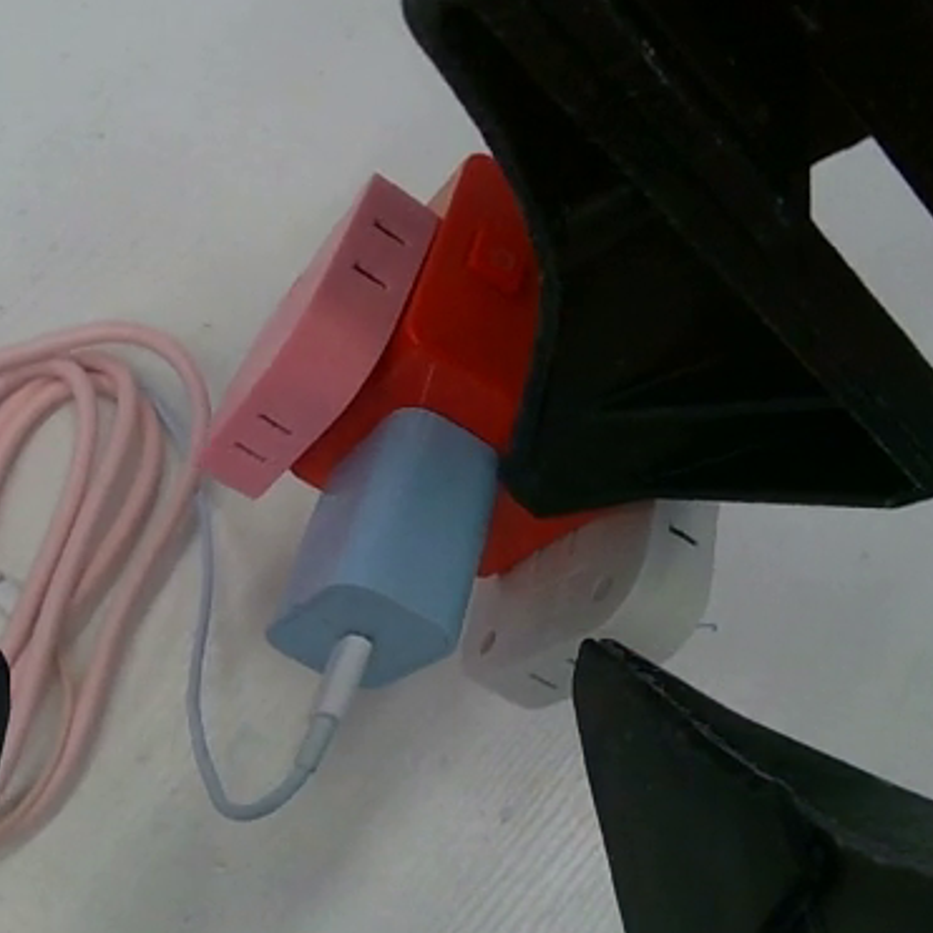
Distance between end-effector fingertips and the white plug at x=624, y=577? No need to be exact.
About 7 cm.

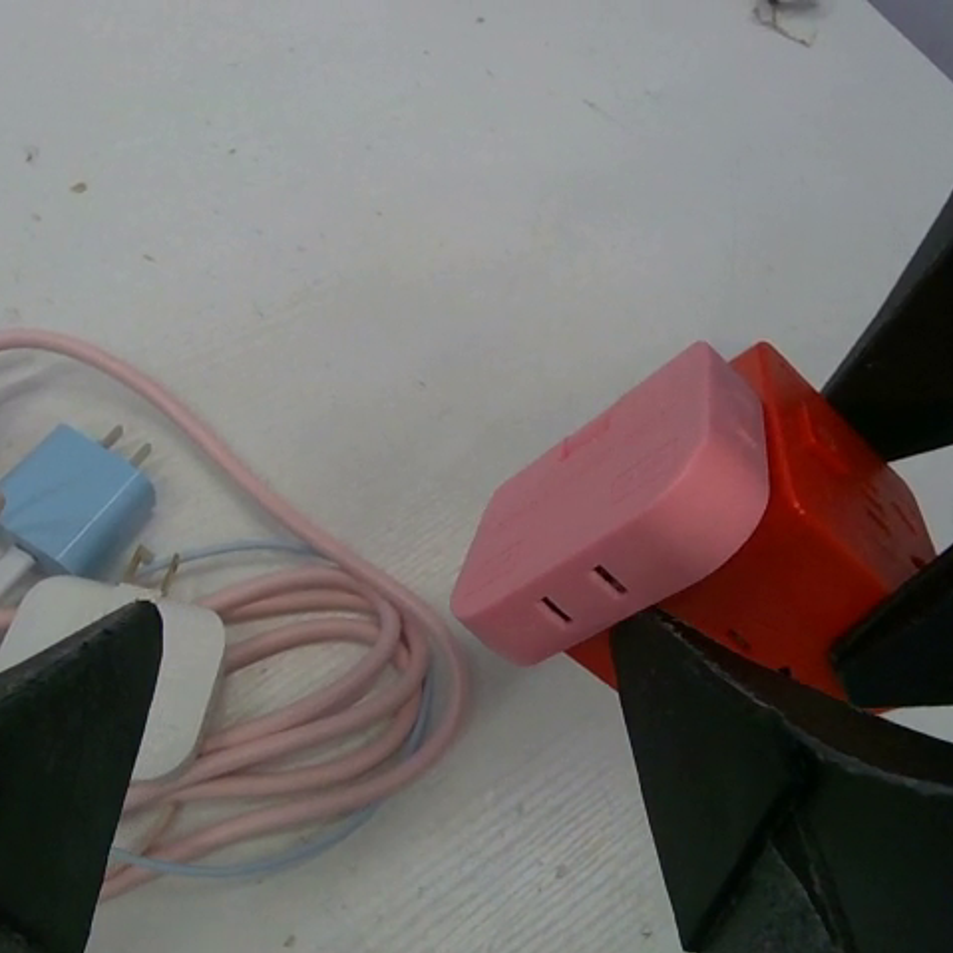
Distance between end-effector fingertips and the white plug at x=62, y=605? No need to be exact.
About 14 cm.

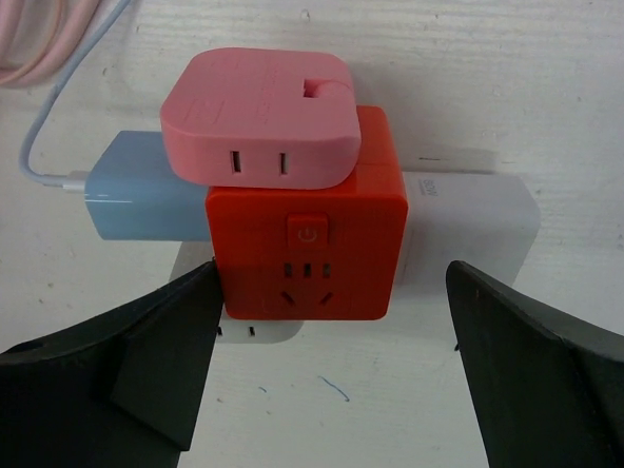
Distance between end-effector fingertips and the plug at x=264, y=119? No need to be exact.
About 6 cm.

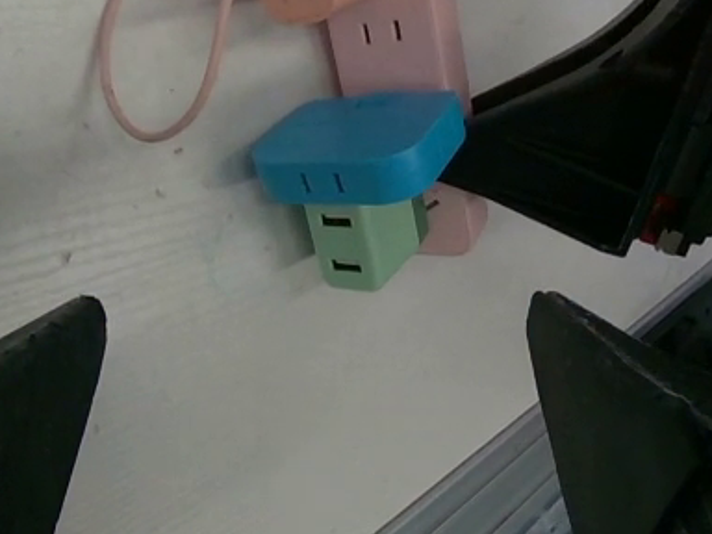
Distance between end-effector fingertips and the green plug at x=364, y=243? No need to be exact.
About 10 cm.

